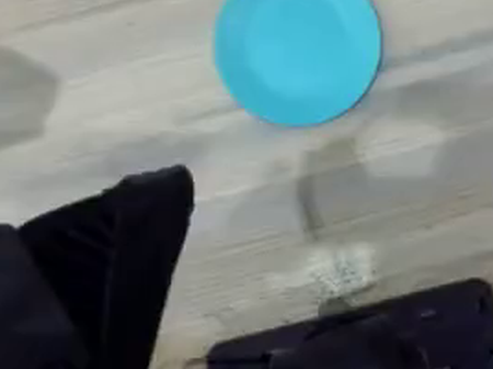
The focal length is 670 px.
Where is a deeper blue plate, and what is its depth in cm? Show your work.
Pixel: (298, 33)
Opposite edges: (216, 43), (379, 43)
Size in pixels = 379 − 216 = 163 px
Actual size ≈ 11.3 cm
Depth = focal length × actual size ÷ size in pixels = 670 × 11.3 ÷ 163 = 46.4 cm
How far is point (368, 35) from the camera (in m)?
0.462
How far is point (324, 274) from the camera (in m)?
0.467
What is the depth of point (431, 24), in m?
0.469
